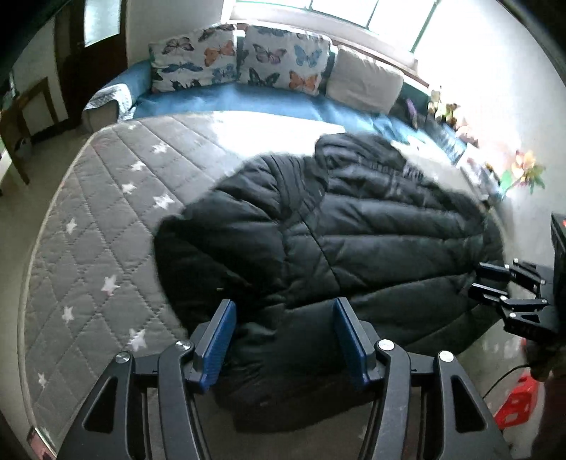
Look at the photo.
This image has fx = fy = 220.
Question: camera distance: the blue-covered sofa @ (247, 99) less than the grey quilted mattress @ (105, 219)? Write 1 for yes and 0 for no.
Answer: 0

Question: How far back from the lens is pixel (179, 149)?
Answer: 28.4 cm

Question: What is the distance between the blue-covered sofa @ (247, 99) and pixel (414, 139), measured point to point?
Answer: 121.8 cm

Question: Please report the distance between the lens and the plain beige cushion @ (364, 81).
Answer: 123.4 cm

